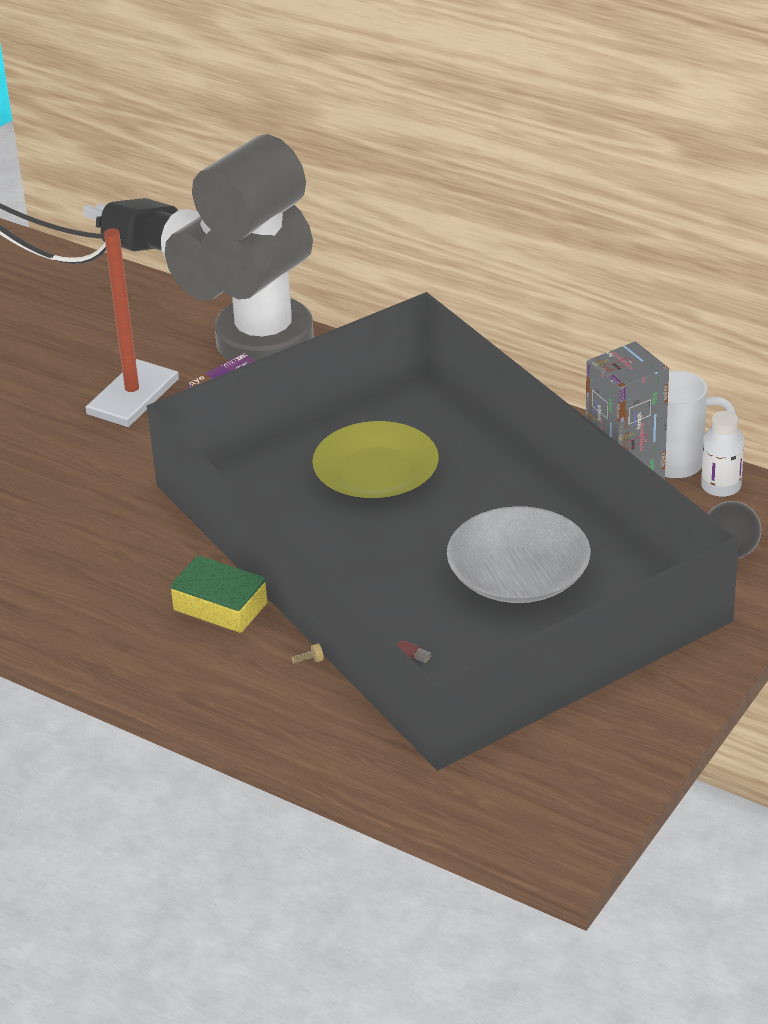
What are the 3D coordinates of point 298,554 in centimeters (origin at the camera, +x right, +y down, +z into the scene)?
(-9.3, 4.6, 261.9)

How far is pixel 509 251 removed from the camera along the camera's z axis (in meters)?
3.33

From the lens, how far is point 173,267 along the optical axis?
10.183ft

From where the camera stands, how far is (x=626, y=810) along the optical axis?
8.090ft

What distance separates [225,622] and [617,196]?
0.86 metres

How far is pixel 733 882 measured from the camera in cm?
356.3

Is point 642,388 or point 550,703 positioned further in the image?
point 642,388

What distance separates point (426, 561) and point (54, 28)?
123.1 cm

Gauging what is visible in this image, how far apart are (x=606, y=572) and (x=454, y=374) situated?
1.293 ft

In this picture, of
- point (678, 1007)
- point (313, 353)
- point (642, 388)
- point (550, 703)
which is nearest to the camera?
point (550, 703)

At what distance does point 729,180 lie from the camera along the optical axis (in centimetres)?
306.1

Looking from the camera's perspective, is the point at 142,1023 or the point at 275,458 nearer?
the point at 275,458

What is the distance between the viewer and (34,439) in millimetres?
3002

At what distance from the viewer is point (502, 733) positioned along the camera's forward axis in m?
2.55

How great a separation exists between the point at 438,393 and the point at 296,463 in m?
0.22

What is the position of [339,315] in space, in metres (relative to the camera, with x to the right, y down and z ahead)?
(-0.066, -0.292, 3.586)

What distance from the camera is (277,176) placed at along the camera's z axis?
297.3 centimetres
